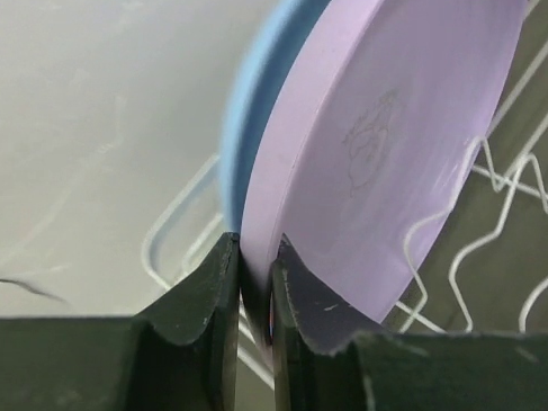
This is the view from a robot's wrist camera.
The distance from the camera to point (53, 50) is 26.2 centimeters.
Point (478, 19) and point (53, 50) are 23.8 centimeters apart.
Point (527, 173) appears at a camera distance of 31.6 centimeters.
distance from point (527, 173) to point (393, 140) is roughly 17.6 centimeters
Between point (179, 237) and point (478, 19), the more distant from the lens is point (179, 237).
